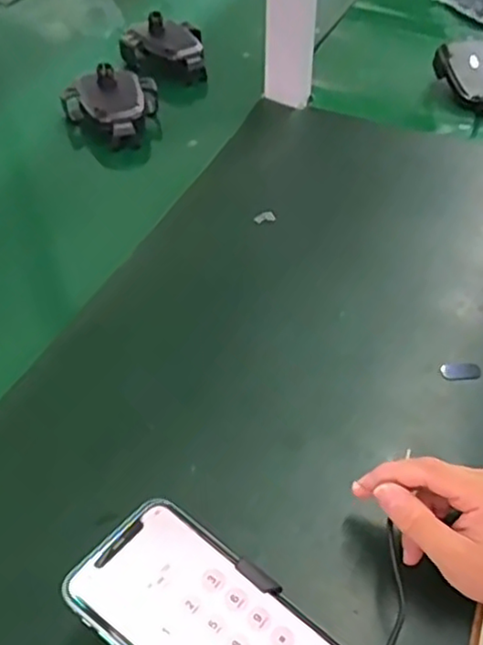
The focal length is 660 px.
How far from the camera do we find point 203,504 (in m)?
0.414

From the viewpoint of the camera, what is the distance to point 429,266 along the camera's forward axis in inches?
22.90

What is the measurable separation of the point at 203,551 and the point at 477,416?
235mm

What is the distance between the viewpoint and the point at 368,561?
389 millimetres

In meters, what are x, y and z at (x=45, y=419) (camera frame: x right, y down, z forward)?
(-0.130, 0.068, 0.455)

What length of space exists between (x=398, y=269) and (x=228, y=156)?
0.207m

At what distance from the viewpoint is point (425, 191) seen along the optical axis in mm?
645

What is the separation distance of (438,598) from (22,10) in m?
0.887

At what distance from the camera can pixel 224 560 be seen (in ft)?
1.132

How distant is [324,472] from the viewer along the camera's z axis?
1.415 feet

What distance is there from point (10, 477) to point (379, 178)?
43.4cm

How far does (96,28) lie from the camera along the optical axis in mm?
1003

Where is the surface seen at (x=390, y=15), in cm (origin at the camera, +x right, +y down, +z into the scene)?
(20.1, -39.6, 92.6)

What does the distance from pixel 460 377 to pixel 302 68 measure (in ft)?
1.327

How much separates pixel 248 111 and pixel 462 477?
0.499 metres

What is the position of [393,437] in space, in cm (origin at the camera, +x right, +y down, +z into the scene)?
(10.7, 8.1, 45.0)

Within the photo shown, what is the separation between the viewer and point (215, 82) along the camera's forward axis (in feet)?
2.707

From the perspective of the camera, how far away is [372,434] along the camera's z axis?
45.5 centimetres
